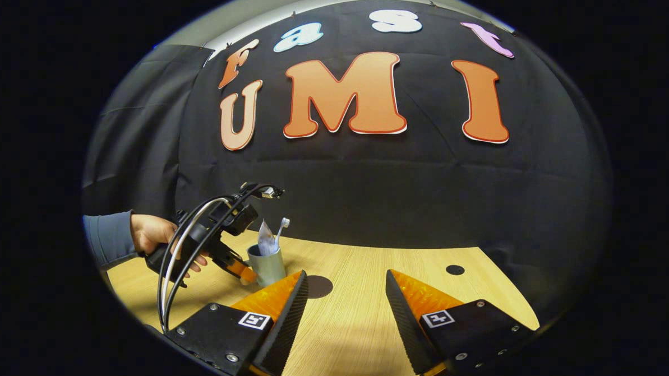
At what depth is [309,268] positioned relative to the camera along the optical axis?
445mm

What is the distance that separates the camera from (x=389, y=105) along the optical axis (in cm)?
41.3

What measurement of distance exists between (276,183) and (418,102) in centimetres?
53.4

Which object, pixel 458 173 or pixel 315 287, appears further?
pixel 458 173

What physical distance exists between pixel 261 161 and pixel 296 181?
171 millimetres

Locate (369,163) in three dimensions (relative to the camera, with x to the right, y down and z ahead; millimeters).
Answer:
(96, -77, 480)

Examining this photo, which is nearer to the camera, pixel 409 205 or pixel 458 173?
pixel 458 173

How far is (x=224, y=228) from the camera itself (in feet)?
0.922

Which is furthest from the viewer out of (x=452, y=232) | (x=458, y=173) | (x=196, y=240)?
(x=452, y=232)

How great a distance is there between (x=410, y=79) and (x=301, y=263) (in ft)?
2.177

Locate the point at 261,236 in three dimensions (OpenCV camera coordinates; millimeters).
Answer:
(-161, 117, 355)

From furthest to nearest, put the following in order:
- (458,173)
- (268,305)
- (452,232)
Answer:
1. (452,232)
2. (458,173)
3. (268,305)

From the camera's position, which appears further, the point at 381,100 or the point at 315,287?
the point at 381,100

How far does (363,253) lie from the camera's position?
0.518m

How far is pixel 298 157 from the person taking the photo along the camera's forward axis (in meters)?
0.555

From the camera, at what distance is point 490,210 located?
1.236 feet

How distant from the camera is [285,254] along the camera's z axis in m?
0.516

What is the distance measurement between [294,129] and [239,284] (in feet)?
1.743

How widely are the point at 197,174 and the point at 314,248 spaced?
0.726m

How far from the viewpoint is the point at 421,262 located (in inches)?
16.69

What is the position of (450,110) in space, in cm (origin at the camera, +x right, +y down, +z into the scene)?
(30.0, -23.9, 35.9)

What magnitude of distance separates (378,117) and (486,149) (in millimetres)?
319

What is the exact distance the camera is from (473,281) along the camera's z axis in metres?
0.286
